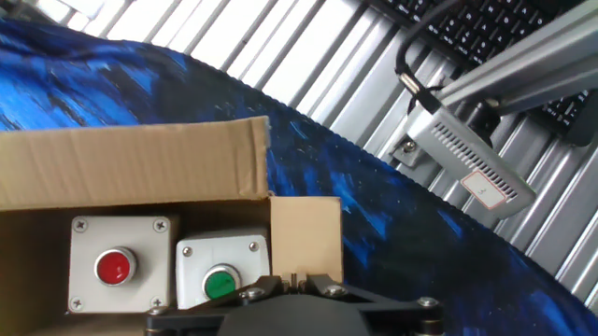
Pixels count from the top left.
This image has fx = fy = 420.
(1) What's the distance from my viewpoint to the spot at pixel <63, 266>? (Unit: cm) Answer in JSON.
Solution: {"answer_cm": 40.8}
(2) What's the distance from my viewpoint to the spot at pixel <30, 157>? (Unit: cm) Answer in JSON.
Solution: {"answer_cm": 26.0}
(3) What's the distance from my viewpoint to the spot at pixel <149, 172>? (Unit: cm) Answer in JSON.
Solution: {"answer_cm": 26.9}
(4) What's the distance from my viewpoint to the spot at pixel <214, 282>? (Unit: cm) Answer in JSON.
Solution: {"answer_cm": 32.7}
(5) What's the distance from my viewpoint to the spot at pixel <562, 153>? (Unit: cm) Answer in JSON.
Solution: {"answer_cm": 44.1}
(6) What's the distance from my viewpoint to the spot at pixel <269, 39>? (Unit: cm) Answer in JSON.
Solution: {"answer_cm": 43.8}
